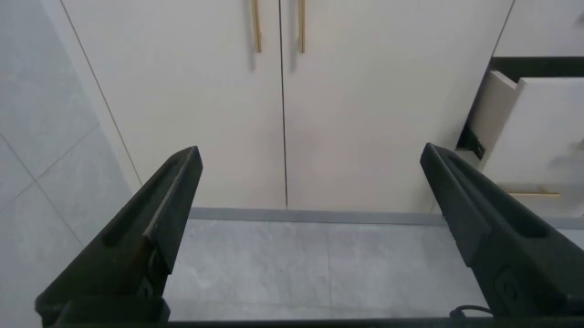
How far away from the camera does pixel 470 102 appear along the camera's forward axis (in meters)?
0.618

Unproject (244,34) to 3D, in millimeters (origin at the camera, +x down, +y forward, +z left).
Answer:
(-256, 557, 86)

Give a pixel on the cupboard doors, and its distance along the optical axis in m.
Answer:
(273, 100), 0.643 m

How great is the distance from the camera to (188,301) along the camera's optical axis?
2.573ft

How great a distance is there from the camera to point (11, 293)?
0.498 m

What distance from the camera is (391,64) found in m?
0.578

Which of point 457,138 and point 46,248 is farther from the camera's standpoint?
point 457,138

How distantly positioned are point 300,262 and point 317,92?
0.499 meters

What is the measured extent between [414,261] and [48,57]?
3.286 ft

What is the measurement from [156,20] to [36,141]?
316 mm

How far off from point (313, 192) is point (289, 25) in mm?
441

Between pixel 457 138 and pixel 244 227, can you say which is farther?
pixel 244 227

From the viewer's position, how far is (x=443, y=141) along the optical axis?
68.5cm

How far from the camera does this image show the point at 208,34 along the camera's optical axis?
56.1cm

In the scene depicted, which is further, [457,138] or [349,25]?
[457,138]

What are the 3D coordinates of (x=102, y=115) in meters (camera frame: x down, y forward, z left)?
(-0.125, 0.687, 0.439)

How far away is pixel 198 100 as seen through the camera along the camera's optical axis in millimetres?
652

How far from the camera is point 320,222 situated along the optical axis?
956 millimetres
